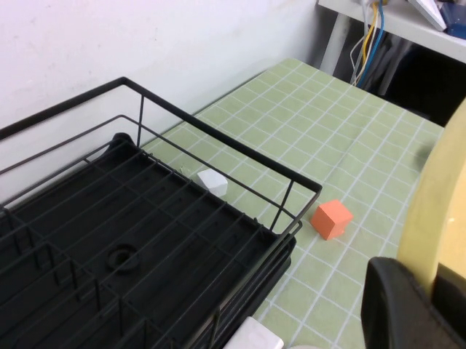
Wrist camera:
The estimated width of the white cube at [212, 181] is 1.9 inches.
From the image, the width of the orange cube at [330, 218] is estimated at 2.0 inches.
